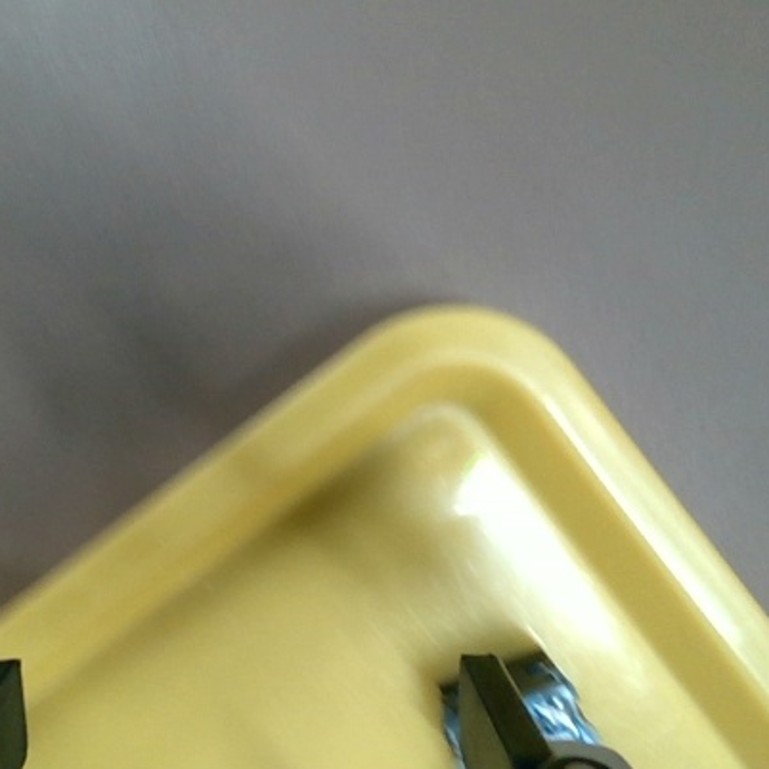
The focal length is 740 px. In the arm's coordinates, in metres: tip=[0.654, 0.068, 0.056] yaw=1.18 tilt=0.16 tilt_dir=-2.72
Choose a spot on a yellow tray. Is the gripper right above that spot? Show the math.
Yellow tray: at (251, 592)
Going straight down, the gripper lands at: (275, 601)
Gap right in the picture: about -0.008 m
Gap up in the picture: about 0.003 m
Picture right, in the arm's axes = (cos(yaw), sin(yaw)) = (cos(1.18), sin(1.18)) = (0.381, 0.925)
Picture up, in the arm's axes = (-sin(yaw), cos(yaw)) = (-0.925, 0.381)
Move = gap right * picture right + gap up * picture up = -0.008 * (0.381, 0.925) + 0.003 * (-0.925, 0.381) = (-0.006, -0.006) m
Goal = tip + move = (0.654, 0.068) + (-0.006, -0.006) = (0.648, 0.062) m
Distance to move = sqrt((-0.006)^2 + (-0.006)^2) = 0.008 m
Lined up (within 0.02 m)? 0.008 < 0.02, so yes
